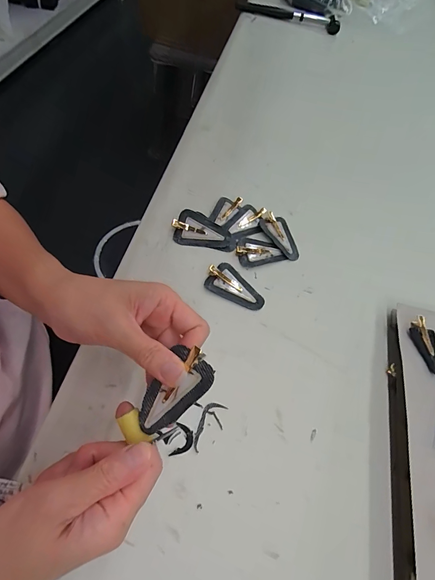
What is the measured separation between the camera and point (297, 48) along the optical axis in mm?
798

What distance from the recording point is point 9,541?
17.7 centimetres

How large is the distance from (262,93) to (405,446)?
0.97 metres

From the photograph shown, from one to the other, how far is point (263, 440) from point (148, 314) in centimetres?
15.6

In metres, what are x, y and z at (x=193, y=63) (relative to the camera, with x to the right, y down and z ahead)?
(-0.086, -0.805, 1.168)

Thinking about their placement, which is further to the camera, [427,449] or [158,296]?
[427,449]

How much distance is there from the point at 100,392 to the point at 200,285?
0.484 feet

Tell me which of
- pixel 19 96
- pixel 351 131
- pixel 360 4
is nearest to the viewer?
pixel 360 4

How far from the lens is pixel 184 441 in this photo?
0.928 feet

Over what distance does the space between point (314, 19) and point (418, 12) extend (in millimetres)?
323

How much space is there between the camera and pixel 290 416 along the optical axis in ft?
1.01

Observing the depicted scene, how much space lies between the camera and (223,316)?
349 millimetres

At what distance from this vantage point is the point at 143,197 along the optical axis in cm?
178.9

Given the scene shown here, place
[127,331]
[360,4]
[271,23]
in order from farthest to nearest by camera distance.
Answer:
[360,4], [271,23], [127,331]

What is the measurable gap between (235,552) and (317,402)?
0.14 meters

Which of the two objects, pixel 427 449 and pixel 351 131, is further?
pixel 351 131

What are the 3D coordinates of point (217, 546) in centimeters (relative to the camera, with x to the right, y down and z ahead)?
(0.0, 19.4, 24.9)

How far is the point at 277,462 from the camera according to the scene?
0.29 m

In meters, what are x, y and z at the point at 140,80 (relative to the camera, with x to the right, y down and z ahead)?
(-0.409, -1.105, 1.736)

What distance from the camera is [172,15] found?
42.73 inches

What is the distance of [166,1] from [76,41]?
91.2cm

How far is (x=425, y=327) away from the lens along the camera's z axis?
1.128 ft
